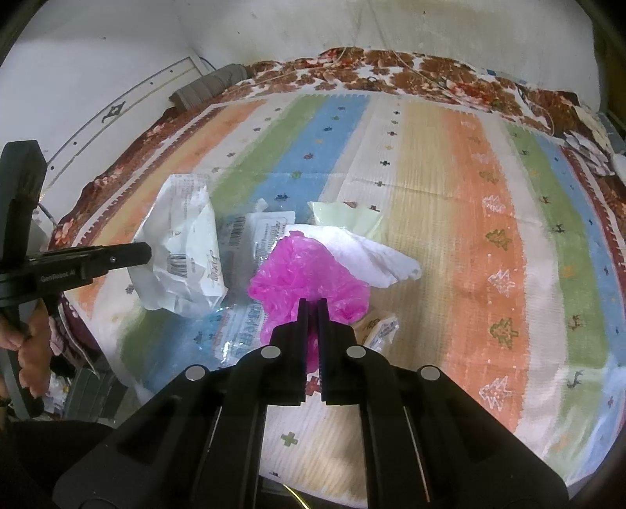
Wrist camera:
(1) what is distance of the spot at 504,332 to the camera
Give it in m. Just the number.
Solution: 0.192
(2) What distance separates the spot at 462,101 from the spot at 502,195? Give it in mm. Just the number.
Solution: 460
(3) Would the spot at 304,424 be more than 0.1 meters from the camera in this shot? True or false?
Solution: true
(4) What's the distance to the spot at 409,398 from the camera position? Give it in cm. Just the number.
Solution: 6.1
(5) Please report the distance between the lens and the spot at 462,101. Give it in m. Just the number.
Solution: 0.536
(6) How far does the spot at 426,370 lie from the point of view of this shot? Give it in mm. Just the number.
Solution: 65
